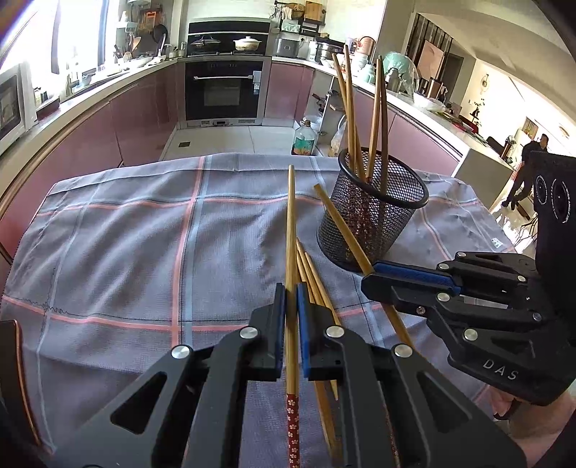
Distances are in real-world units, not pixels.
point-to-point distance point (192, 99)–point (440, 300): 93.2 inches
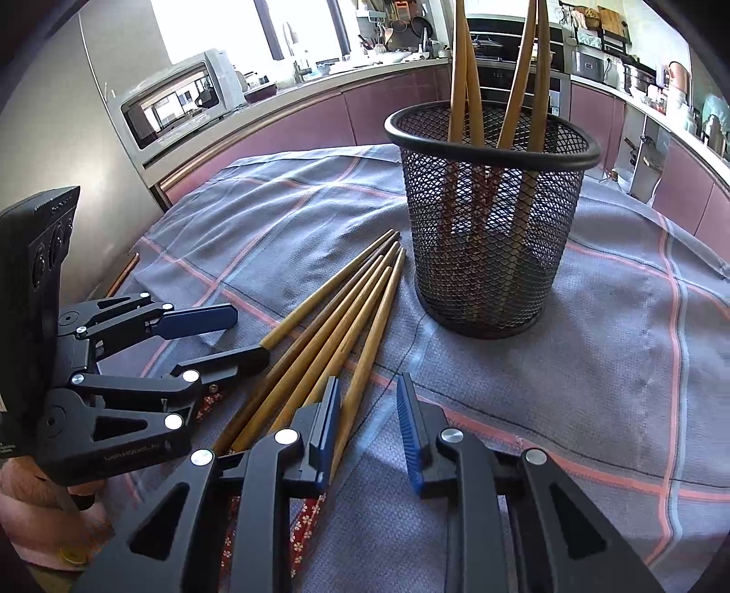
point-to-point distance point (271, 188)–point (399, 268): 8.3 inches
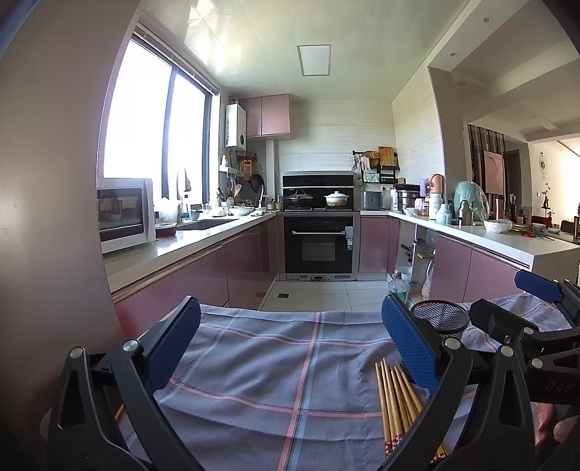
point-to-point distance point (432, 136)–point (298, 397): 85.2 inches
